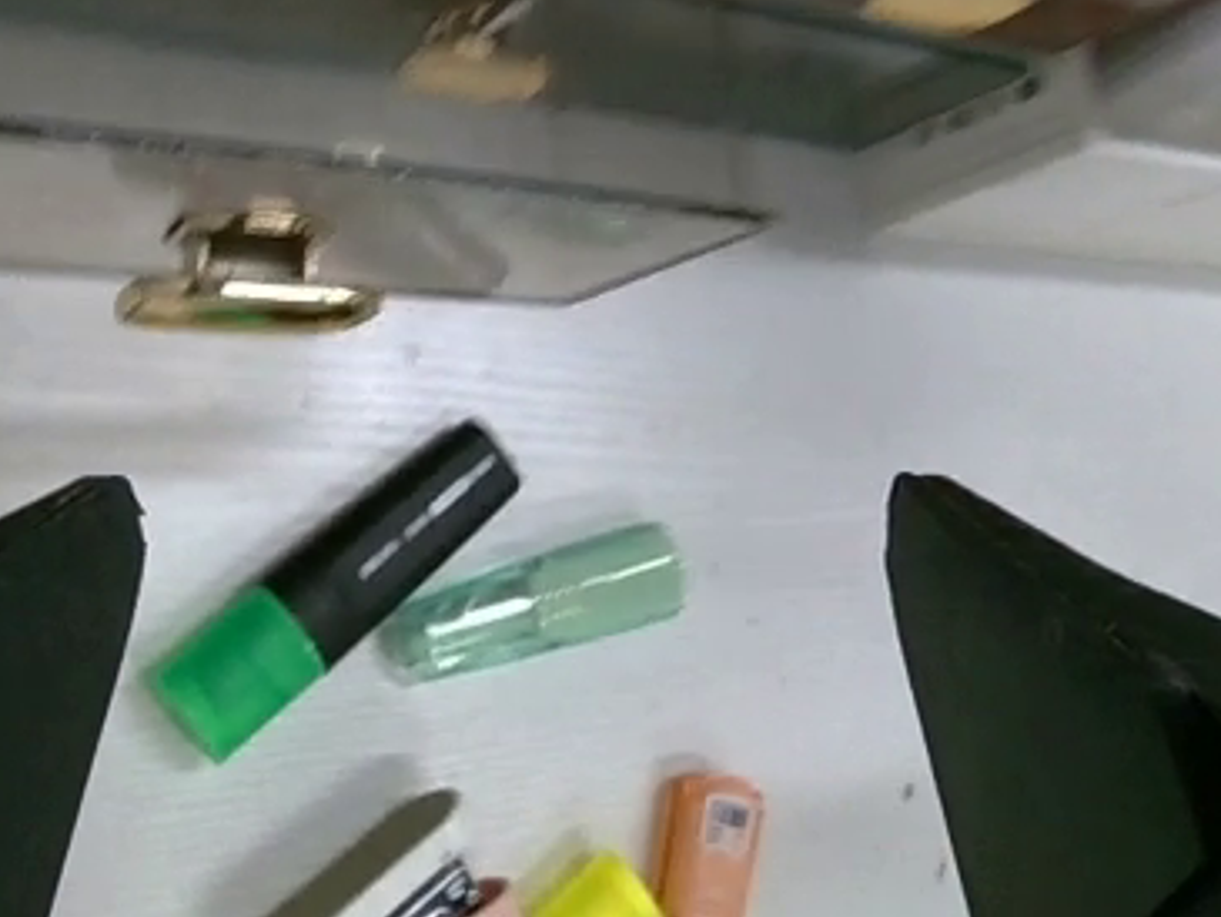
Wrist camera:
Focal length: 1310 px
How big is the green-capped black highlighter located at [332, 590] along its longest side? Based on the photo, the length of the green-capped black highlighter located at [332, 590] is estimated at 0.102 m.
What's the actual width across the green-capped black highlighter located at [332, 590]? In reality, the green-capped black highlighter located at [332, 590] is 0.026 m wide.
